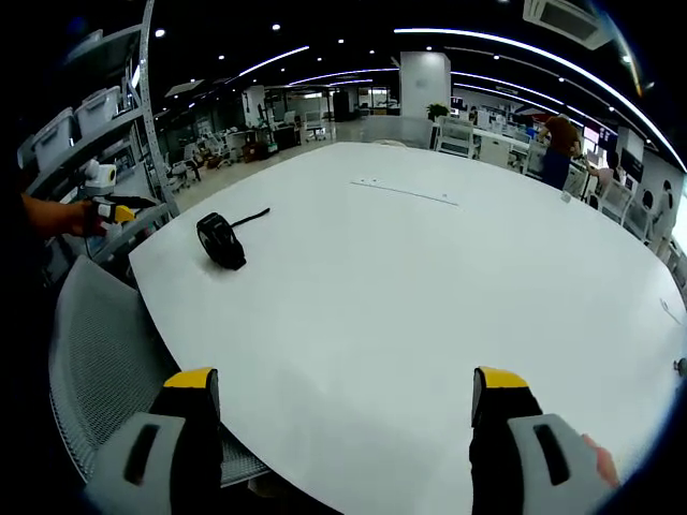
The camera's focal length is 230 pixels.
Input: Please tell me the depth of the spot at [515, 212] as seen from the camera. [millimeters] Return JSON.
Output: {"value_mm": 460}
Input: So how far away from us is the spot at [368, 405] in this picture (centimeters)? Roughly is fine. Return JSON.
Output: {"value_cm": 19}
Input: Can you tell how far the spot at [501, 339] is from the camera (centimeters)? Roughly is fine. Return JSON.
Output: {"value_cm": 22}
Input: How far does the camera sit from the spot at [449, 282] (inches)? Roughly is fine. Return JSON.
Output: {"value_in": 12}
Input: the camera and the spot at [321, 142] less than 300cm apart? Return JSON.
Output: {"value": false}
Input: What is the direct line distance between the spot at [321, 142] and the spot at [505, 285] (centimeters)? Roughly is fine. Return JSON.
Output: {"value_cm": 523}
